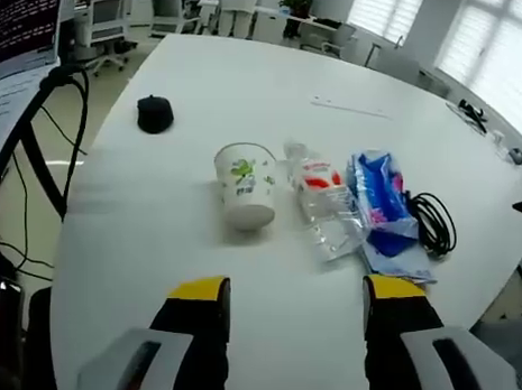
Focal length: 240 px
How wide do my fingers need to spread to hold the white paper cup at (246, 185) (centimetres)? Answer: Maybe 5.6 centimetres.
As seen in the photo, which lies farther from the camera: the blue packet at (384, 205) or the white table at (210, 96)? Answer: The farther one is the white table.
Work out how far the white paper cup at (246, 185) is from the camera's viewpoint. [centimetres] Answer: Estimated at 23.4 centimetres.
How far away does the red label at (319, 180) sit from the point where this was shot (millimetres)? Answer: It's 279 millimetres away.
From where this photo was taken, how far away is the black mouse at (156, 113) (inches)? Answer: Maybe 12.6 inches.
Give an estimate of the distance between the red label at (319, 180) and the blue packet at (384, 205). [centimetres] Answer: I get 10.5 centimetres.
